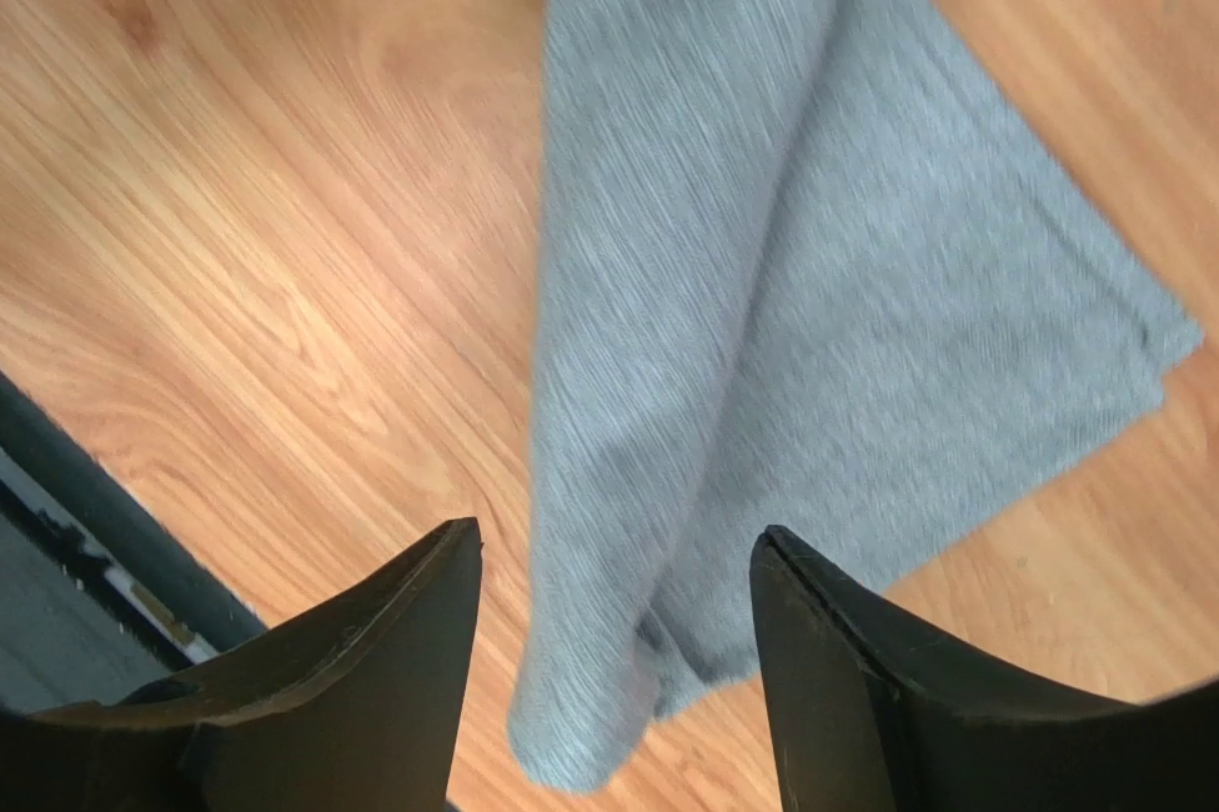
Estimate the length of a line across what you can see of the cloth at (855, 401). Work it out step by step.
True size ≈ 16.7 cm
Endpoints: (535, 384), (1137, 416)
Size in the image = sqrt((1137 - 535)^2 + (416 - 384)^2) = 603 px
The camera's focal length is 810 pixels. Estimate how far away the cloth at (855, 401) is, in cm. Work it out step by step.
Distance = focal length * true size / size in the image = 810 * 16.7 / 603 = 22.4 cm
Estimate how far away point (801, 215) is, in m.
0.218
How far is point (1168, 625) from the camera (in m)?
0.236
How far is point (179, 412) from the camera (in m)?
0.254
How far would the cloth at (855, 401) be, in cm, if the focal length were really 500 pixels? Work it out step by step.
Distance = focal length * true size / size in the image = 500 * 16.7 / 603 = 13.8 cm
